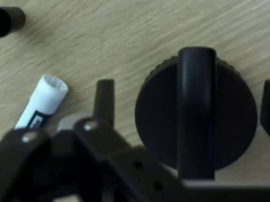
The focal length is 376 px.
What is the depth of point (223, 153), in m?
0.197
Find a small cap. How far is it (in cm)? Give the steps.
Pixel: (3, 21)
Edges: (4, 6), (4, 36)
Apparent size = 36 - 6 = 30 px
True size: about 1.7 cm
Distance = focal length * true size / apparent size = 376 * 1.7 / 30 = 21.3 cm
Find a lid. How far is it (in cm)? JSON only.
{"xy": [196, 114], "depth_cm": 17.5}
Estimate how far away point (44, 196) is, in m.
0.115
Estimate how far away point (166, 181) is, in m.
0.089
